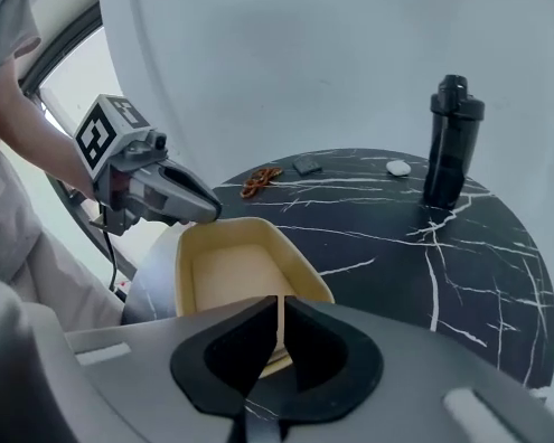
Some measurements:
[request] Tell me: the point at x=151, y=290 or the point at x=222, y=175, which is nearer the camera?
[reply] the point at x=151, y=290
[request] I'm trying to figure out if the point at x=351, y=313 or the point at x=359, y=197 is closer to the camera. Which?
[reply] the point at x=351, y=313
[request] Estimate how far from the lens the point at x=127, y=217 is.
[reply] about 17.2 cm
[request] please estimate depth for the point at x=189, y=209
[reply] about 17.5 cm
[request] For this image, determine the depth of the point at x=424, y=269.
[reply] about 17.1 cm
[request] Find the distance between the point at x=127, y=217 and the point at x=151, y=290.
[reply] about 15.5 cm
